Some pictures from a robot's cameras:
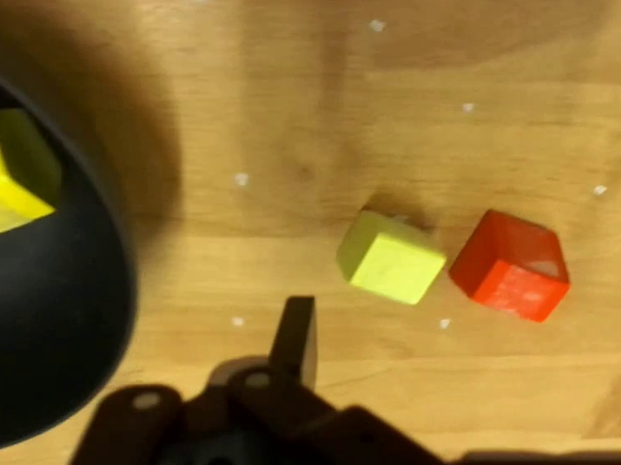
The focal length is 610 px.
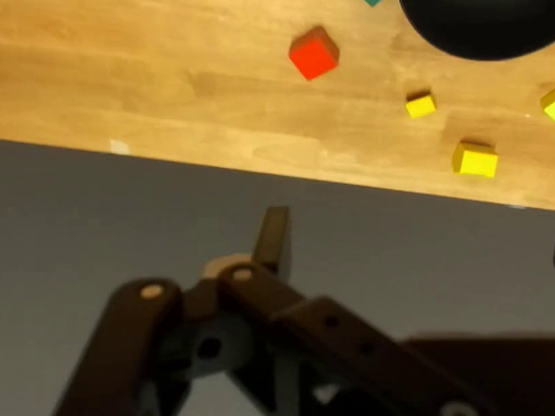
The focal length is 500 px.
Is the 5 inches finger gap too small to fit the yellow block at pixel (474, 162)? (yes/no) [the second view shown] No.
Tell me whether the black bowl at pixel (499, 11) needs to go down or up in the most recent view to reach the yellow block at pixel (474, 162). Down.
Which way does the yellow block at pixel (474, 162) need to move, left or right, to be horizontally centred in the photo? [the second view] Left.
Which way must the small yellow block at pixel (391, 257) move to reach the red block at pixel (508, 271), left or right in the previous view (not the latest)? Right.
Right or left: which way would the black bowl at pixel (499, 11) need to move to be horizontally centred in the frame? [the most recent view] Left.
